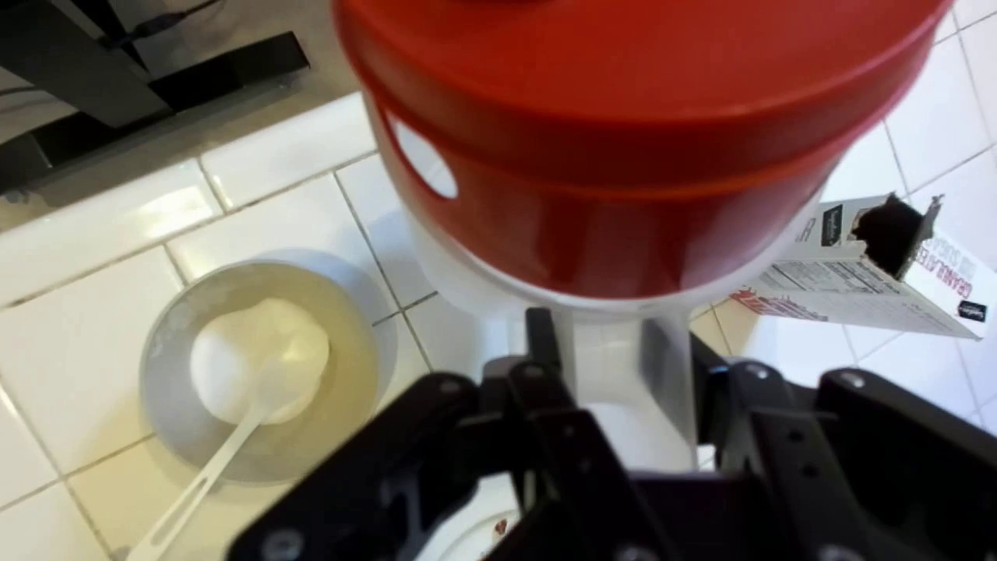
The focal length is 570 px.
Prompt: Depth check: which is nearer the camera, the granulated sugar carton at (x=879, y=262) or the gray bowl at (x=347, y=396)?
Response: granulated sugar carton

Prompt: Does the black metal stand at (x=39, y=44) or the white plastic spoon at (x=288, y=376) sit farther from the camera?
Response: black metal stand

